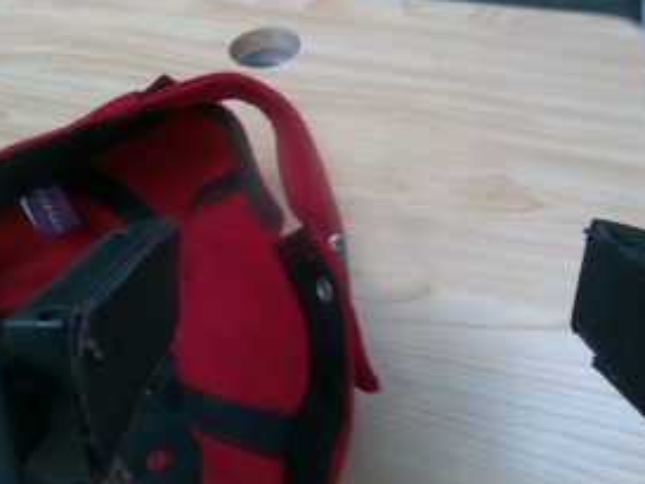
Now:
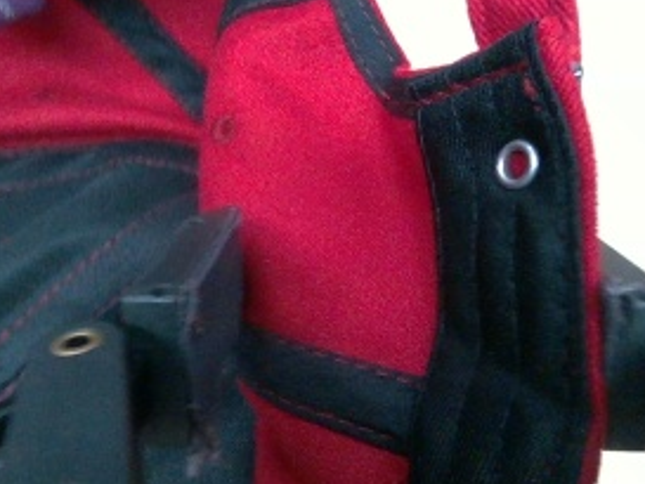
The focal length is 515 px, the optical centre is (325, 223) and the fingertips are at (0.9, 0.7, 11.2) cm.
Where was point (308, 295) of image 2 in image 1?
[232, 369]
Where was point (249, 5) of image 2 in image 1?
[203, 201]
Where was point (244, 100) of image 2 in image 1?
[199, 257]
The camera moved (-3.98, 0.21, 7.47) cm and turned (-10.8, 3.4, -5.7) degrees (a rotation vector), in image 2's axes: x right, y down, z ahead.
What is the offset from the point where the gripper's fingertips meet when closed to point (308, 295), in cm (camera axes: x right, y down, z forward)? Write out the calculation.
Same point in image 1: (232, 369)
Lens distortion: small
Without the rotation = (232, 369) rotated by (10.8, -3.4, 5.7) degrees = (195, 259)
Shift in x = 195 − 308 = -113 px
Pixels from centre = 195 − 325 = -130 px
Depth = (focal length × move right − pixels from centre × move ahead) / shift = (515 × (-3.98) − (-130) × 7.47) / (-113) = (-2049.7 − (-971.1)) / (-113) = -1078.6 / (-113) = 9.5 cm
Right of the camera = (x − centre x) × depth / focal length = (308 − 325) × 9.5 / 515 = -0.3 cm
Down from the camera = (y − centre y) × depth / focal length = (295 − 223) × 9.5 / 515 = 1.3 cm
Offset = (right, down, depth) − fingertips = (-0.3, 1.3, 9.5) − (0.9, 0.7, 11.2) = (-1.2, 0.6, -1.7) cm
Is that point where the fingertips would close? yes
